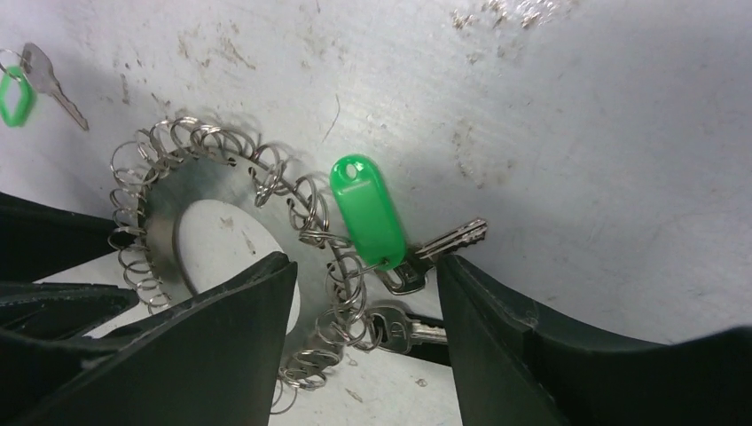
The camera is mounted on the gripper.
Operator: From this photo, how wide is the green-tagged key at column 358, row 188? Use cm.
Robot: 2.1 cm
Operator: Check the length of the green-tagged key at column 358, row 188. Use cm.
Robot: 4.8 cm
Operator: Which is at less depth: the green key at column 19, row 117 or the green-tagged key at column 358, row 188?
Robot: the green-tagged key
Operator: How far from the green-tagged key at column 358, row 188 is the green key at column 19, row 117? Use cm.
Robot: 24.3 cm
